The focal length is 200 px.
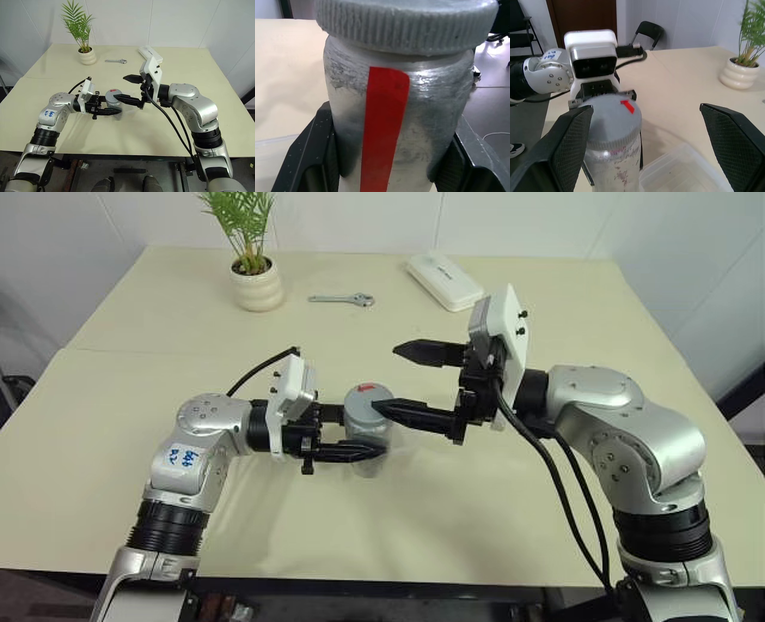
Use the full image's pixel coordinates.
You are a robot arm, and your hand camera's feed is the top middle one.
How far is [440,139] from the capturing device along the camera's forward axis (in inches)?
2.45

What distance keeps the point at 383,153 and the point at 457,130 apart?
27 mm

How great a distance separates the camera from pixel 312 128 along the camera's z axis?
6.8 centimetres

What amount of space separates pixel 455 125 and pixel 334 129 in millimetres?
40

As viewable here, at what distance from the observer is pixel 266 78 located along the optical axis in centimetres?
36.6

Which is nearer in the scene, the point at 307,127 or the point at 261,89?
the point at 307,127

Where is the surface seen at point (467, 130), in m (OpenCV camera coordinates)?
(0.029, 0.012, 0.070)

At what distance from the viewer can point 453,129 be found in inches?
2.52

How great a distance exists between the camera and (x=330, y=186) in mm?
65

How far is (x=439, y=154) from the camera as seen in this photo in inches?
2.64

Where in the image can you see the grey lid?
(405, 16)

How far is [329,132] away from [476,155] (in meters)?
0.046

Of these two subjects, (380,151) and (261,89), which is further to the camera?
(261,89)

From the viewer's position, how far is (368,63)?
5.3 centimetres

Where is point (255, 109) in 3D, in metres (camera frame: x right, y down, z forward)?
(-0.197, 0.020, 0.298)

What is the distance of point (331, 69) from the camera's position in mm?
58
